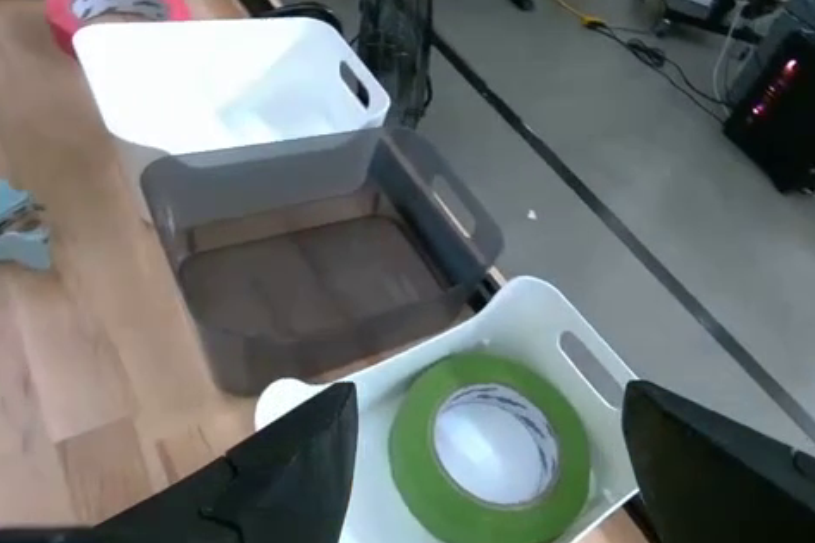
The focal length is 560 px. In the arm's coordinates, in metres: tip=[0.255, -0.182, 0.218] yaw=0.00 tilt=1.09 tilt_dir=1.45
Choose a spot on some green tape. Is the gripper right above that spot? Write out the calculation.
Green tape: pixel (491, 530)
Where the gripper would land: below the image
Gap right in the image ≈ 0.061 m
Gap up in the image ≈ 0.051 m
Image right, in the arm's axes = (cos(yaw), sin(yaw)) = (cos(0.00), sin(0.00)) = (1.000, 0.000)
Image up, in the arm's axes = (-sin(yaw), cos(yaw)) = (0.000, 1.000)
Move = gap right · image right + gap up · image up = 0.061 · (1.000, 0.000) + 0.051 · (0.000, 1.000) = (0.061, 0.051) m
New position = tip + move = (0.255, -0.182) + (0.061, 0.051) = (0.316, -0.131) m
Distance to move = √(0.061² + 0.051²) = 0.080 m
Lined up (within 0.02 m)? 0.080 ≥ 0.02, so no
